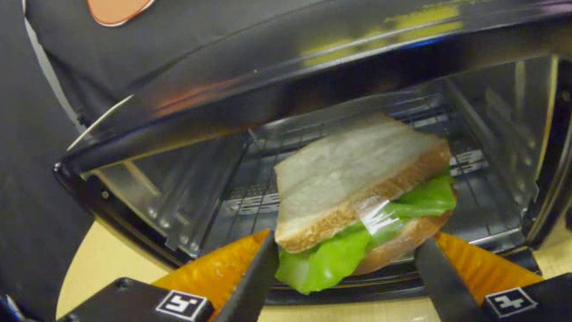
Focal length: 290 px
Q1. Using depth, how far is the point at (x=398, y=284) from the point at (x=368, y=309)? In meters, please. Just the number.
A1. 0.041

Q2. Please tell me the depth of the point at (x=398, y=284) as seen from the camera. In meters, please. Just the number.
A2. 0.181

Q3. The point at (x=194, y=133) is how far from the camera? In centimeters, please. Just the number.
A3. 10.6

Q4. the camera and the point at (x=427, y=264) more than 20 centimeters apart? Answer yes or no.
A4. no

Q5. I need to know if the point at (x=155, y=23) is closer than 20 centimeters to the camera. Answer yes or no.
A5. no

